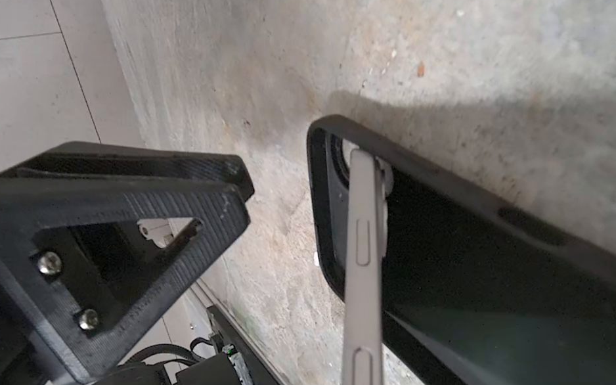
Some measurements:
Operator: I'd like to know the distance between pixel 366,327 and pixel 204,143.
A: 0.286 meters
B: 0.100 meters
C: 0.201 meters
D: 0.142 meters
Robot: A
Operator: Distance of pixel 366,327 from the lens?
A: 0.086 meters
B: 0.039 meters
Robot: A
Operator: Tell me if pixel 204,143 is farther away than pixel 527,53.
A: No
B: Yes
Robot: B
Operator: Give an estimate of the distance between pixel 360,228 and pixel 137,16.
A: 0.566 meters
B: 0.233 meters
C: 0.363 meters
Robot: C
Operator: whether pixel 360,228 is farther from the viewer than pixel 268,185
A: Yes
B: No
Robot: B
Operator: Say the depth of pixel 137,16.
A: 0.283 meters
B: 0.891 meters
C: 0.608 meters
D: 0.415 meters
Robot: D
Operator: From this vantage point, how far off is pixel 569,106?
A: 0.096 meters
B: 0.056 meters
Robot: A
